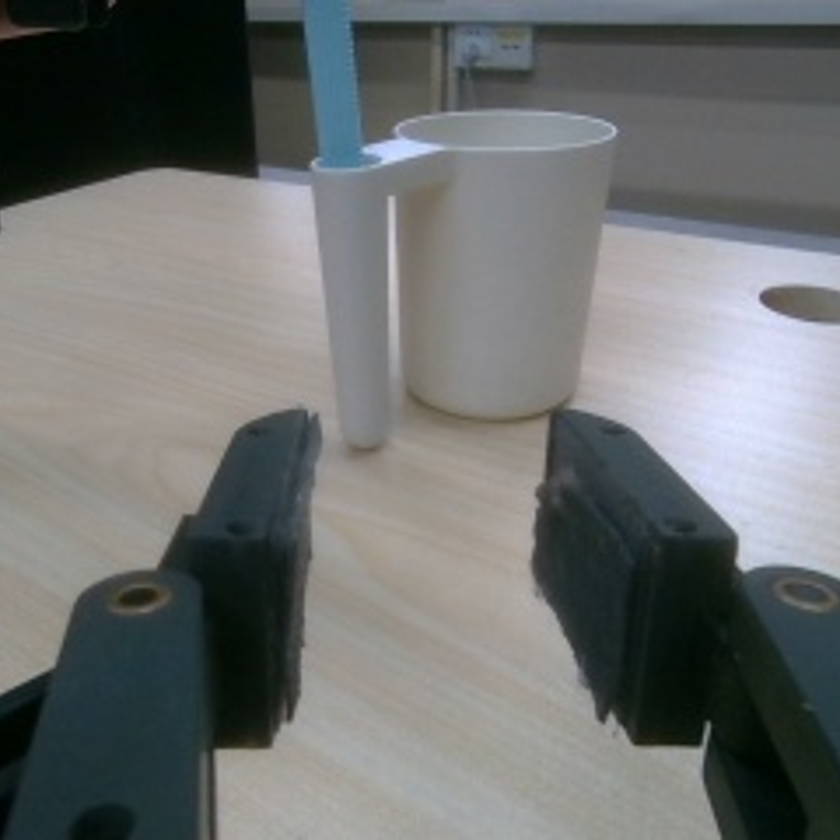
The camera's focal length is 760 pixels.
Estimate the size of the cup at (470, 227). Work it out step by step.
Actual size ≈ 11.8 cm
Edge pixels: (458, 112), (491, 418)
Size in the image = √((491 − 458)² + (418 − 112)²) = 308 px
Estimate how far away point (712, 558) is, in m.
0.070
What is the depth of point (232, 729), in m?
0.077
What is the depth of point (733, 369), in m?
0.313
